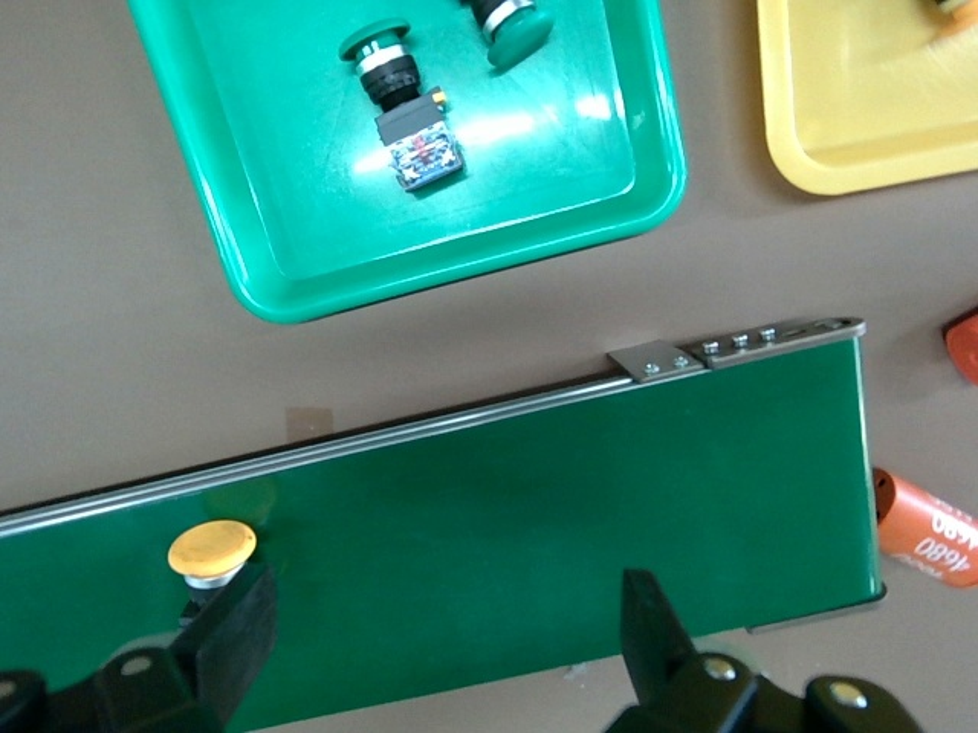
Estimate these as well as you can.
Up or down in the image to point at the yellow tray at (871, 103)? Reply in plain English.
=> Needs to go up.
teleop check: sideways distance from claw to the yellow tray at (871, 103)? Reply in plain English.
=> Roughly 8.7 in right for the yellow tray at (871, 103).
Looking at the gripper, is the yellow-capped button at (208, 550) off to its left or its right? Reply in plain English.
=> Left, I think.
Still short of the yellow-capped button at (208, 550) after the jaws advance 2 in straight ahead? True or false?
=> true
In the eye-in-hand camera, how far vertically is the green tray at (569, 136) from the gripper's approach line? Reply in plain English.
=> Jog 6.6 in up.
Do we move right or left to line up with the green tray at (569, 136)? Reply in plain English.
=> Should be right.
